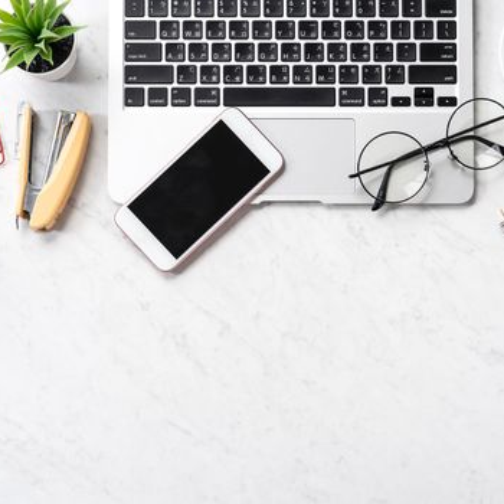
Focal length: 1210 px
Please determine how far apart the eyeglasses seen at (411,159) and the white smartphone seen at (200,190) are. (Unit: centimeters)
About 17.7 centimeters
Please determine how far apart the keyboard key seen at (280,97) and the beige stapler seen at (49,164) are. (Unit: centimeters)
About 20.0 centimeters
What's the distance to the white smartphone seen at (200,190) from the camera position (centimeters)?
About 100.8 centimeters
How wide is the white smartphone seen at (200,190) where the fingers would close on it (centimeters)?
About 6.7 centimeters
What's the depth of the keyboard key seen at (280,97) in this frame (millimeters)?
About 1003 millimeters
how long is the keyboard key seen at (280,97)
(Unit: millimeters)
About 92 millimeters
